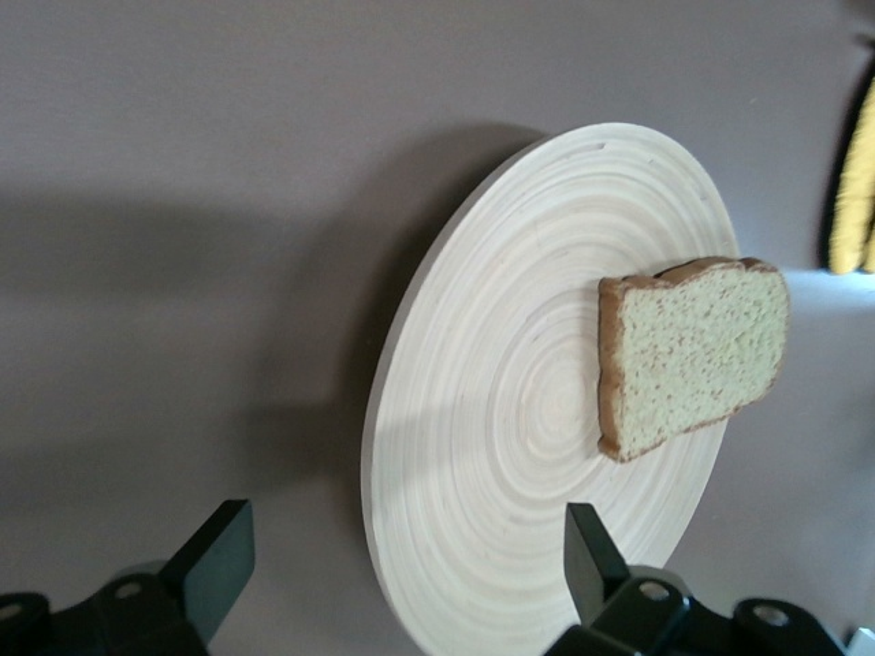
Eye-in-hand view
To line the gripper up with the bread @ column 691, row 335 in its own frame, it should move 16.6 centimetres to the right and 4.6 centimetres up.
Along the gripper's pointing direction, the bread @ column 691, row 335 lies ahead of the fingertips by 17.2 centimetres.
